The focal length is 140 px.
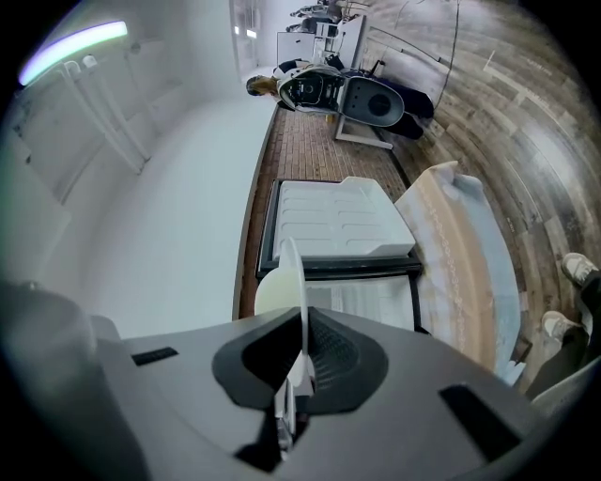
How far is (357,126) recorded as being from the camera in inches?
61.15

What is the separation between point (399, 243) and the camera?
0.325 meters

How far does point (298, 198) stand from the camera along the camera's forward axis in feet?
1.585

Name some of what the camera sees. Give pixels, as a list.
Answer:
- plate (293,283)

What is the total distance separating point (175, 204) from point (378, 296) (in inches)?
50.81

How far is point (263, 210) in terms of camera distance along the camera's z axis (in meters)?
0.940

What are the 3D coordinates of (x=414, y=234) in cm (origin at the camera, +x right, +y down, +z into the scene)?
(37.8, -1.8, 40.6)

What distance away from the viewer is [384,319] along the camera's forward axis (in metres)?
0.465

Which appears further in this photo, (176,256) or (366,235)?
(176,256)

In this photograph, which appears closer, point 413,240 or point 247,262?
point 413,240

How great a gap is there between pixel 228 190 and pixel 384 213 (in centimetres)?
87.9

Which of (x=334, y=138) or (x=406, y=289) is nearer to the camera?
(x=406, y=289)

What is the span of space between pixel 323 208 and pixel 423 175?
1.156ft

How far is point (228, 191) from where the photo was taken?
0.823 meters

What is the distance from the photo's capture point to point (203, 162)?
3.044 ft

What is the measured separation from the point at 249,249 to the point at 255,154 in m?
0.748

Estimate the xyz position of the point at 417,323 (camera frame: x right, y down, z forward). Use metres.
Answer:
(0.357, 0.261, 0.330)

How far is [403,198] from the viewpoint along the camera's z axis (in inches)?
18.03
